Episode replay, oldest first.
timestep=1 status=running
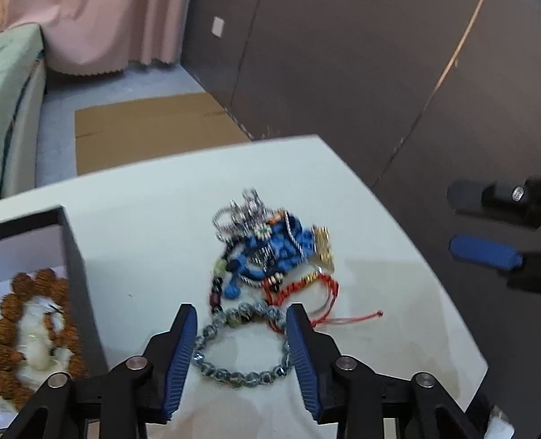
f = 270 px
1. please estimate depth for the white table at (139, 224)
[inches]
7.7 inches.
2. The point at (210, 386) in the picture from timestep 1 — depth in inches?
5.5 inches.
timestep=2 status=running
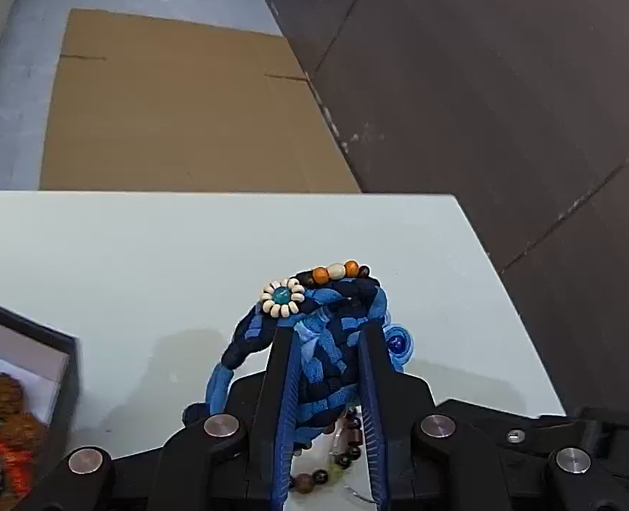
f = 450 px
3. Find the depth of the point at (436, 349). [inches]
10.3 inches.
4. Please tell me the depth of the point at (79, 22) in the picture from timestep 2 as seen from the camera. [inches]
36.6 inches.
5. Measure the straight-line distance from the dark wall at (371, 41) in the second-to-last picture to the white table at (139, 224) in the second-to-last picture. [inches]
26.8 inches.
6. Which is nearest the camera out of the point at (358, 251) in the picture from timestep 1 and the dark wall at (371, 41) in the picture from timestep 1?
The point at (358, 251) in the picture from timestep 1.
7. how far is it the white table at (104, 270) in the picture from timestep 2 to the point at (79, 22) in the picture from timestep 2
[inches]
42.3 inches.
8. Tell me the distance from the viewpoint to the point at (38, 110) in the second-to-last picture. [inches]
27.3 inches.
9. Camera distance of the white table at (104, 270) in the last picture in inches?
7.9 inches.
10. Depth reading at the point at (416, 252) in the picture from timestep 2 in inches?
11.8 inches.
